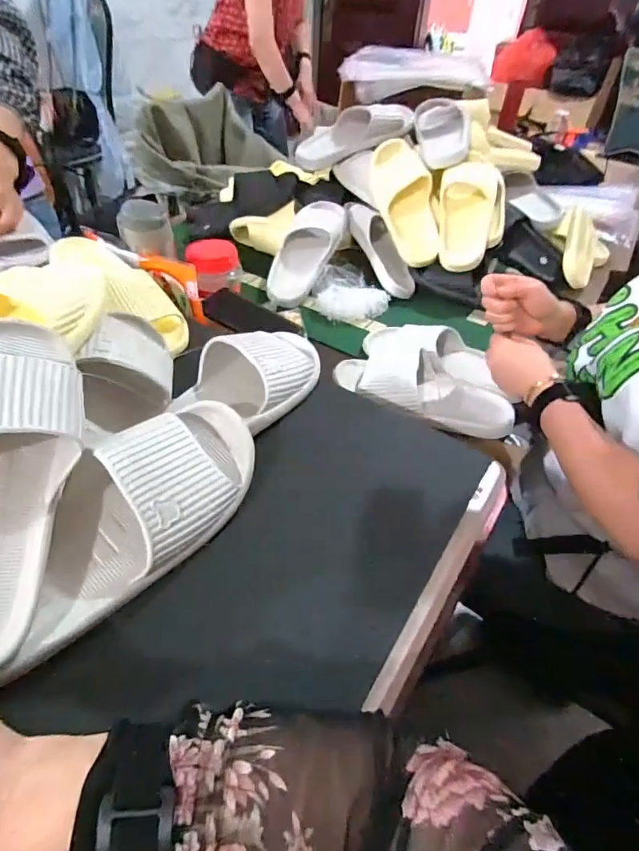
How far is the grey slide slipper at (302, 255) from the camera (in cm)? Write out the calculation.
Edge pixels: (332, 202), (281, 307)
Real size parallel to the image plane ≈ 23.5 cm
Apparent size = √((332 - 281)² + (307 - 202)²) = 117 px
Focal length ≈ 470 px
Depth = focal length × real size / apparent size = 470 × 23.5 / 117 = 94.4 cm
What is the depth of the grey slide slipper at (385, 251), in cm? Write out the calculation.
Edge pixels: (354, 203), (405, 299)
Real size parallel to the image plane ≈ 23.0 cm
Apparent size = √((405 - 354)² + (299 - 203)²) = 109 px
Depth = focal length × real size / apparent size = 470 × 23.0 / 109 = 99.2 cm
